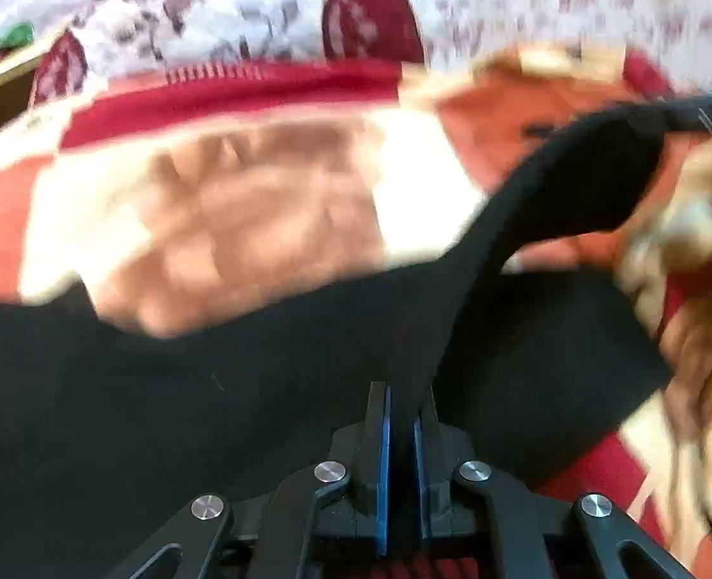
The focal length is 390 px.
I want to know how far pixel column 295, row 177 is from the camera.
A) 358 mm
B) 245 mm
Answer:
B)
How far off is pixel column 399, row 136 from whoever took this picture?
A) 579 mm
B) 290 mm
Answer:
B)
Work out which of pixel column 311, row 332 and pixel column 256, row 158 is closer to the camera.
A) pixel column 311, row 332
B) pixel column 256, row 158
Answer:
A)
